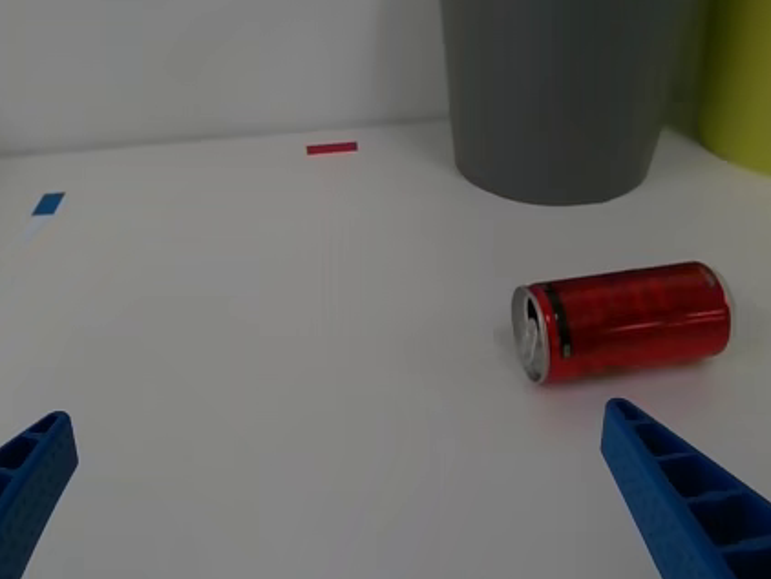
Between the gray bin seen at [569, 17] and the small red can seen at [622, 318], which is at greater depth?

the gray bin

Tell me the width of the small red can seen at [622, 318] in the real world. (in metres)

roughly 0.052 metres

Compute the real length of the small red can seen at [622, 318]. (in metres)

roughly 0.109 metres

